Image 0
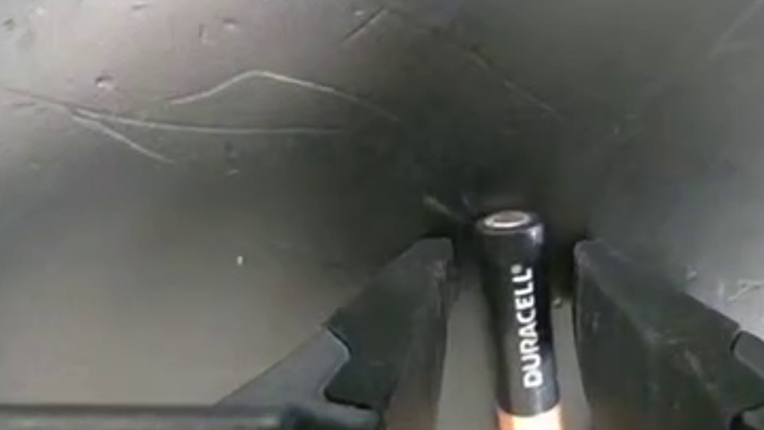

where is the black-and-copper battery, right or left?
Right
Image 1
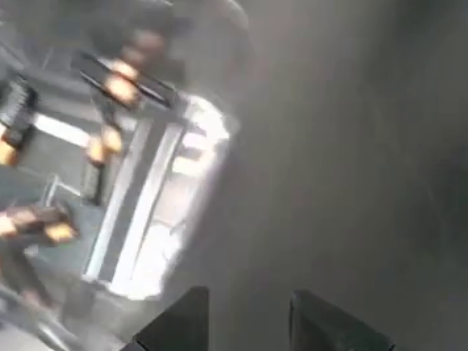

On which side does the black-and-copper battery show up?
Left
